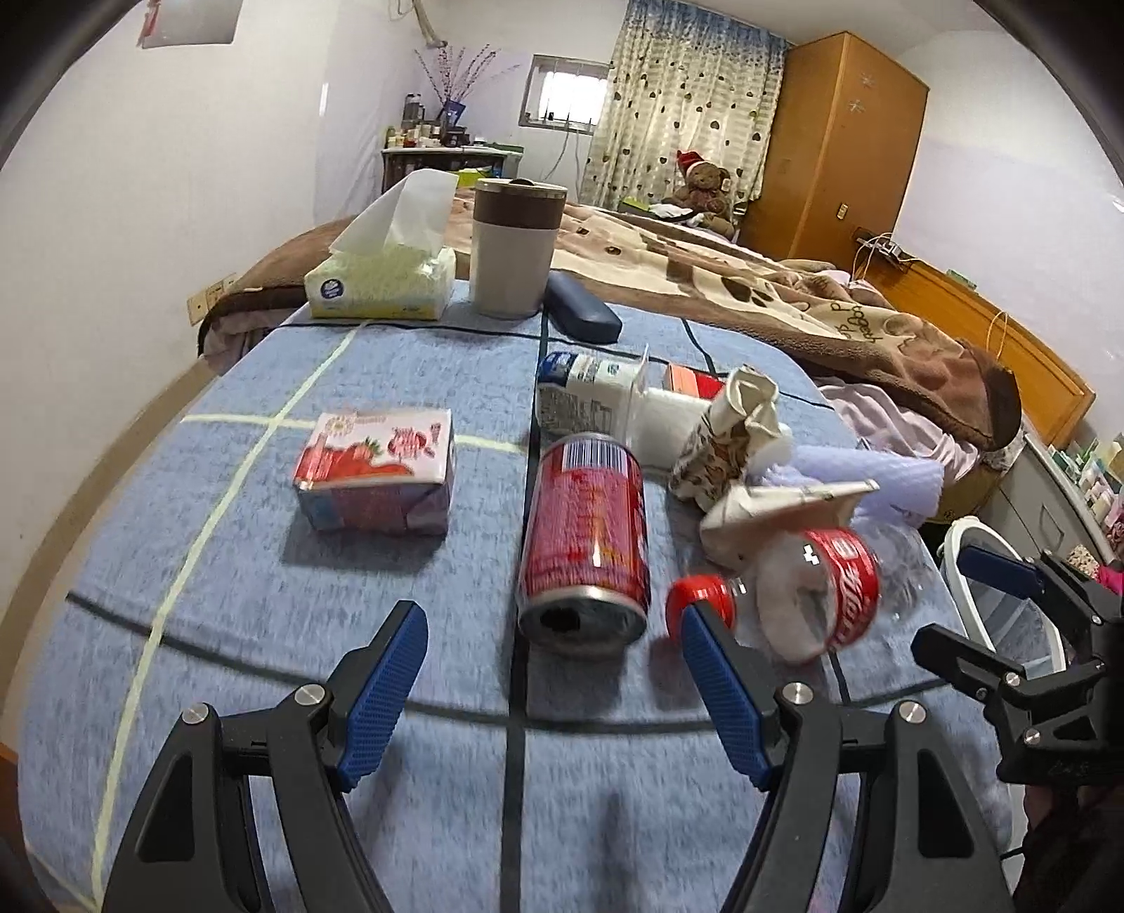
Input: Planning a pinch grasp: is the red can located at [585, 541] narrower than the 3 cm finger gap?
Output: no
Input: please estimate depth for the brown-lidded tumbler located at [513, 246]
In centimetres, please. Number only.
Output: 34.4
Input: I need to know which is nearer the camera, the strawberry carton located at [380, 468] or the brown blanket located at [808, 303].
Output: strawberry carton
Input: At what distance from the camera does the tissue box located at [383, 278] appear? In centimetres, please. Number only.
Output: 33.0
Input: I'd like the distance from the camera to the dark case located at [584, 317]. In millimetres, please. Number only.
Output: 375
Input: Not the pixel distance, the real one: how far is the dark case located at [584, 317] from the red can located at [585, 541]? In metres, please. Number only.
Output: 0.286
